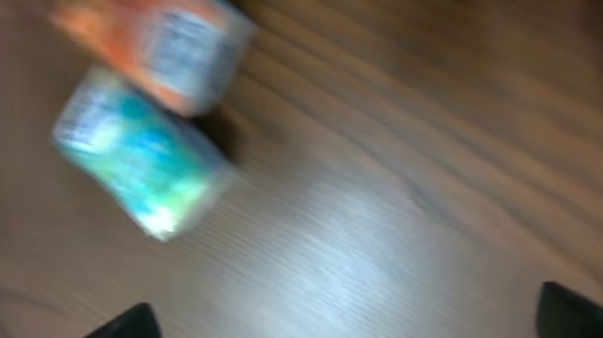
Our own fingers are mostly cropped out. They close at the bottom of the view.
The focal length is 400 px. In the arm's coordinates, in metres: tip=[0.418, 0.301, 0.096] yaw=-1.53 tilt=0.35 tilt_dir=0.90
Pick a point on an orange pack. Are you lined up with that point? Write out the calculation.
Orange pack: pixel (139, 11)
Going straight down, the gripper lands at: (395, 211)
Error right in the image ≈ -0.112 m
Error up in the image ≈ 0.093 m
Image right, in the arm's axes = (cos(yaw), sin(yaw)) = (cos(-1.53), sin(-1.53)) = (0.041, -0.999)
Image up, in the arm's axes = (-sin(yaw), cos(yaw)) = (0.999, 0.041)
Move = error right · image right + error up · image up = -0.112 · (0.041, -0.999) + 0.093 · (0.999, 0.041) = (0.088, 0.116) m
New position = tip + move = (0.418, 0.301) + (0.088, 0.116) = (0.506, 0.417) m
Length of the move = √(0.088² + 0.116²) = 0.146 m
Lined up (within 0.02 m)? 0.146 ≥ 0.02, so no
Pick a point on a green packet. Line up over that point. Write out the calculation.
Green packet: pixel (156, 164)
Going straight down, the gripper lands at: (395, 211)
Error right in the image ≈ -0.109 m
Error up in the image ≈ 0.023 m
Image right, in the arm's axes = (cos(yaw), sin(yaw)) = (cos(-1.53), sin(-1.53)) = (0.041, -0.999)
Image up, in the arm's axes = (-sin(yaw), cos(yaw)) = (0.999, 0.041)
Move = error right · image right + error up · image up = -0.109 · (0.041, -0.999) + 0.023 · (0.999, 0.041) = (0.019, 0.110) m
New position = tip + move = (0.418, 0.301) + (0.019, 0.110) = (0.437, 0.411) m
Length of the move = √(0.019² + 0.110²) = 0.112 m
Lined up before moving (within 0.02 m)? 0.112 ≥ 0.02, so no
